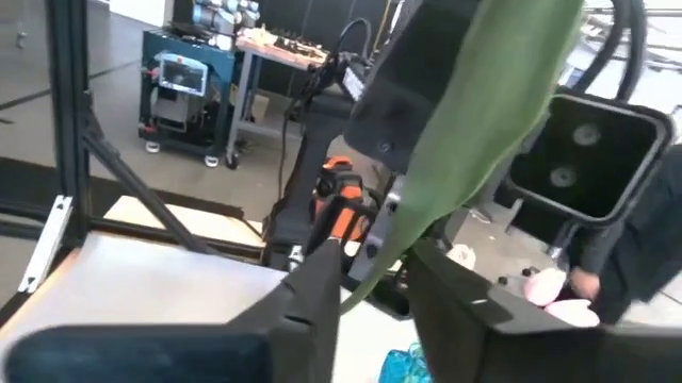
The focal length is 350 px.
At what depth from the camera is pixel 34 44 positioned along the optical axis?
3.47 meters

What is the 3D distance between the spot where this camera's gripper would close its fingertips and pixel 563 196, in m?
0.09

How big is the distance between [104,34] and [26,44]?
0.94 metres

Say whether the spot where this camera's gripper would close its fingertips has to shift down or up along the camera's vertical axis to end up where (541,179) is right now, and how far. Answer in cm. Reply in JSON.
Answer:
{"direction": "up", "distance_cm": 2.5}

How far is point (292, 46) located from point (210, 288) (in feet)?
8.25

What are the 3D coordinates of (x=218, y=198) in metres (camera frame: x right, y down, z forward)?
(-0.839, 0.032, 2.340)

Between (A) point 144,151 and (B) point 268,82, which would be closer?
(A) point 144,151

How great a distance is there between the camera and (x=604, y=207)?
0.451 ft

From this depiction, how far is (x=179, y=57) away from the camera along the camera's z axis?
2.25 m

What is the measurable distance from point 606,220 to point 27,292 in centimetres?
70.3

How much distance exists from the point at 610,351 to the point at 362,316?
26.50 inches

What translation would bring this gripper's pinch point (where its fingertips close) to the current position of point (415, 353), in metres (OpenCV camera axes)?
(0.093, 0.211, 0.381)

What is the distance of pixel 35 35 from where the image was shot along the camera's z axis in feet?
11.27

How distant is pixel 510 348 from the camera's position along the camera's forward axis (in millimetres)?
51

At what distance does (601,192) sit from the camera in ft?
0.45

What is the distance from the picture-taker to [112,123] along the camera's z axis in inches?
107.29

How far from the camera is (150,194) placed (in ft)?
1.93

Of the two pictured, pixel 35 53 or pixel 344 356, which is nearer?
pixel 344 356

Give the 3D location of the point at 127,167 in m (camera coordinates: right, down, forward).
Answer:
(-0.353, -0.043, 0.562)

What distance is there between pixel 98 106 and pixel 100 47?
1444mm

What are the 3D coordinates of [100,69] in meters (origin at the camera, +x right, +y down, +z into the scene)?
(-2.393, -1.229, 3.376)

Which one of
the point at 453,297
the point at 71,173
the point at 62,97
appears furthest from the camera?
the point at 71,173

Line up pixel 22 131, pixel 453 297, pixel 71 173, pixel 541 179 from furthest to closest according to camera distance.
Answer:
pixel 22 131
pixel 71 173
pixel 541 179
pixel 453 297

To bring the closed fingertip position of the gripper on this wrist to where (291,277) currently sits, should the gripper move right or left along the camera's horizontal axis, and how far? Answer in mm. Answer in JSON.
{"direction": "left", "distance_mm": 22}

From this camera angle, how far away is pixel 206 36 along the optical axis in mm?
2347

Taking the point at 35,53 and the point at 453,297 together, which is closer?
the point at 453,297

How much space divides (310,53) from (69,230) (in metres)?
2.45
